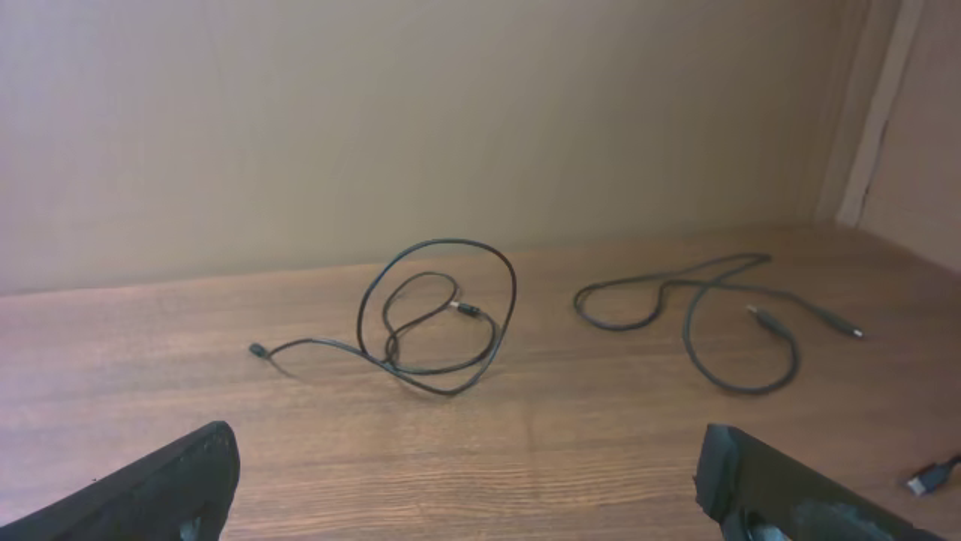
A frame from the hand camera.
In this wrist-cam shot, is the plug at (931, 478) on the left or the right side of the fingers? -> Right.
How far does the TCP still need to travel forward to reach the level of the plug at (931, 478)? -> 5.5in.
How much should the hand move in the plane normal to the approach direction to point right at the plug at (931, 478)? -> Right 10.6in; down 6.3in.
